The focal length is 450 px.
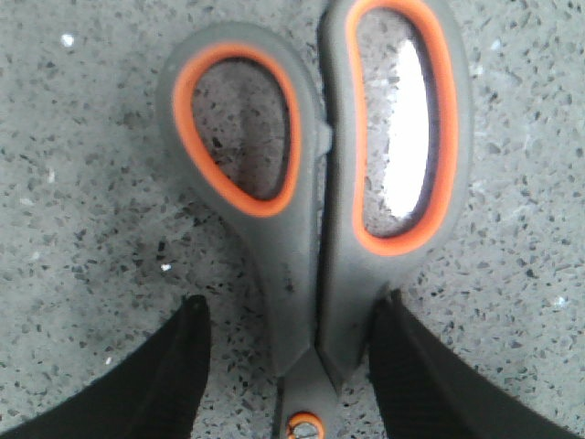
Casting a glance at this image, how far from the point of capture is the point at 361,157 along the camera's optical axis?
0.381ft

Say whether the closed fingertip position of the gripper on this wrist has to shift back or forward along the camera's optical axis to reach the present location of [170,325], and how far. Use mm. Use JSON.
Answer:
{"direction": "back", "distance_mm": 21}

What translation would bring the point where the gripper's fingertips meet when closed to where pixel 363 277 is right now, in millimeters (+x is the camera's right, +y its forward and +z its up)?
(19, 2, 13)

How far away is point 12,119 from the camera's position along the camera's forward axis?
0.414 feet

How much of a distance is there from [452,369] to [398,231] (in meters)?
0.049

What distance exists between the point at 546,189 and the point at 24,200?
0.144 metres

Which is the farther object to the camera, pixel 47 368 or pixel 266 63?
pixel 47 368

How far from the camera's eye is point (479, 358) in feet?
0.424

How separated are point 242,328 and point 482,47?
0.101m

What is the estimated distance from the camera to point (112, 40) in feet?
0.398

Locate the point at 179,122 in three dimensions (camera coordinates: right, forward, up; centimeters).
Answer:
(-2.9, 11.7, 2.0)

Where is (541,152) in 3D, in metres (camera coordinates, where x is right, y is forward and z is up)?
(0.065, 0.120, 0.013)

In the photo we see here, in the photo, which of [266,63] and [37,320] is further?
[37,320]

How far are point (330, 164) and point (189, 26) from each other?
0.052 metres

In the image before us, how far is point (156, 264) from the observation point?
13.0 centimetres

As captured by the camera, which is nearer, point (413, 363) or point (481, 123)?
point (413, 363)

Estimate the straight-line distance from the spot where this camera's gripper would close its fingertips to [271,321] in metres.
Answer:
0.011

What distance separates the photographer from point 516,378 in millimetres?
130

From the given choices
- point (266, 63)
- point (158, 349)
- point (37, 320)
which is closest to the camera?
point (158, 349)

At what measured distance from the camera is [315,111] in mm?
115

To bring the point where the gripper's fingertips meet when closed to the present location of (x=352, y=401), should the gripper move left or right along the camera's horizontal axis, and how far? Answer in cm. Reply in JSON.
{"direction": "right", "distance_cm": 1.8}

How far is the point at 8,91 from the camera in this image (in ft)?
0.410

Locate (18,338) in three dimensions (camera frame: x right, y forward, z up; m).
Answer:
(-0.082, 0.136, -0.041)

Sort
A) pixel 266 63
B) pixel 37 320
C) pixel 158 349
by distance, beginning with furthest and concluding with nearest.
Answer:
pixel 37 320, pixel 266 63, pixel 158 349

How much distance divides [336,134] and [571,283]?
0.251ft

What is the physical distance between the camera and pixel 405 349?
0.297ft

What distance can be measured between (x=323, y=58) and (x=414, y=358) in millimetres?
76
